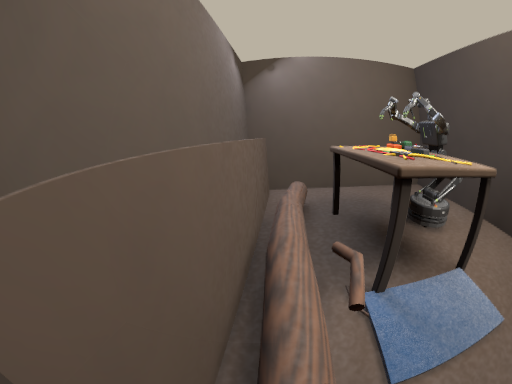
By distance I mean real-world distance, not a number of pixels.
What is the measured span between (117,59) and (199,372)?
1.205m

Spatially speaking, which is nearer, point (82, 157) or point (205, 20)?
point (82, 157)

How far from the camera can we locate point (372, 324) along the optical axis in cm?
68.6

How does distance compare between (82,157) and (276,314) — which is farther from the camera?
(276,314)

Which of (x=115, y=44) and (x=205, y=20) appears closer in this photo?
(x=115, y=44)

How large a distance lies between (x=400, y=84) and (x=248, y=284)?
12.867 ft

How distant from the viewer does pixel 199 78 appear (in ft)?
4.187

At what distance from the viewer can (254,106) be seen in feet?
9.808

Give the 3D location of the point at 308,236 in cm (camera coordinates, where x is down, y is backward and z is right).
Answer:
(41.3, -171.1, 48.7)

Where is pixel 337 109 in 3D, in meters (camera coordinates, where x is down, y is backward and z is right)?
(-1.367, -2.797, 1.350)

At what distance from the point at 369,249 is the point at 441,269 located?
0.662 meters

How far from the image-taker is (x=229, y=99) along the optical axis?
82.38 inches

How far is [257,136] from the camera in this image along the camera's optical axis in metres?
3.129

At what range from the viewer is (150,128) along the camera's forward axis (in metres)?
0.782

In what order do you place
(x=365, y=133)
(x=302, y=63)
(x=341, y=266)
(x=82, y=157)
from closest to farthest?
(x=82, y=157) → (x=341, y=266) → (x=302, y=63) → (x=365, y=133)

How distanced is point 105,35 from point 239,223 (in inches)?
46.17

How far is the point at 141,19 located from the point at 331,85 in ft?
9.702

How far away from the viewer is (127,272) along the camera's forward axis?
0.280m

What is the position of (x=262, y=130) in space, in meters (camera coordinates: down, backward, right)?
(-1.021, -3.089, 0.108)

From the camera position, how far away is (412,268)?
1.001 metres

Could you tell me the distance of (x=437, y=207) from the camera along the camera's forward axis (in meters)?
1.311

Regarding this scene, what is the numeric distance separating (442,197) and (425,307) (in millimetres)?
1363

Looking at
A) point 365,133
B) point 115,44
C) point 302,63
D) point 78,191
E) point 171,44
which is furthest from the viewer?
point 365,133
